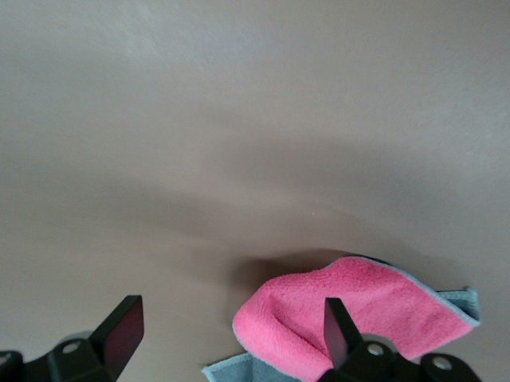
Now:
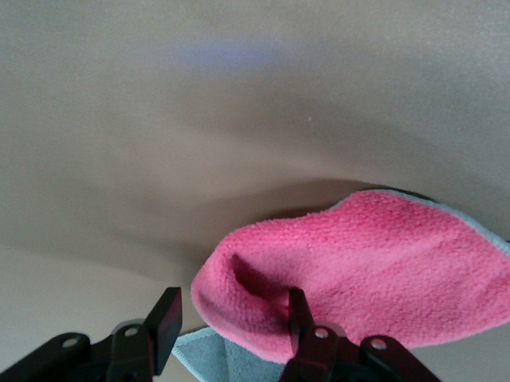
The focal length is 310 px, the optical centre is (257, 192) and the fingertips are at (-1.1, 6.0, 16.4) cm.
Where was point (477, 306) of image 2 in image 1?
[421, 334]
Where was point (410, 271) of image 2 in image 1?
[378, 310]
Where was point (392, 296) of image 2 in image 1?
[368, 328]
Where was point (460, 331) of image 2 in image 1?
[412, 352]
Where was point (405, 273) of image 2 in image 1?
[374, 311]
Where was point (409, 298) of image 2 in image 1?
[378, 329]
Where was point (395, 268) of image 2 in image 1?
[368, 308]
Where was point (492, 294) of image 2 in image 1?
[429, 326]
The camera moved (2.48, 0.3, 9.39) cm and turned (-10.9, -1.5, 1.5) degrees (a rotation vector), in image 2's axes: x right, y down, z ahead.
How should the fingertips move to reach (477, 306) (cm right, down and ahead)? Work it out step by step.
Same point in image 1: (421, 334)
Lens distortion: small
Corrected for the turn = (421, 334) rotated by (10.9, 1.5, -1.5) degrees = (423, 265)
Parallax in x = 423 - 477 = -54 px
Pixels from centre = 423 - 257 = 166 px
Depth = (focal length * move right - pixels from centre * move ahead) / parallax = (310 * 2.48 - 166 * 9.39) / (-54) = (768.8 - 1558.74) / (-54) = -789.94 / (-54) = 14.6 cm
Right of the camera: about 10.6 cm
Down from the camera: about 5.5 cm
From the fingertips = (right, down, depth) - fingertips = (10.6, 5.5, 14.6) - (-1.1, 6.0, 16.4) = (11.7, -0.5, -1.8) cm
Between the fingers? no
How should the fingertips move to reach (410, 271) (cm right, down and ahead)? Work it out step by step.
Same point in image 1: (378, 310)
Lens distortion: small
Corrected for the turn = (378, 310) rotated by (10.9, 1.5, -1.5) degrees = (383, 244)
Parallax in x = 383 - 410 = -27 px
Pixels from centre = 383 - 257 = 126 px
Depth = (focal length * move right - pixels from centre * move ahead) / parallax = (310 * 2.48 - 126 * 9.39) / (-27) = (768.8 - 1183.14) / (-27) = -414.34 / (-27) = 15.3 cm
Right of the camera: about 7.7 cm
Down from the camera: about 4.0 cm
From the fingertips = (right, down, depth) - fingertips = (7.7, 4.0, 15.3) - (-1.1, 6.0, 16.4) = (8.8, -2.0, -1.1) cm
Between the fingers? no
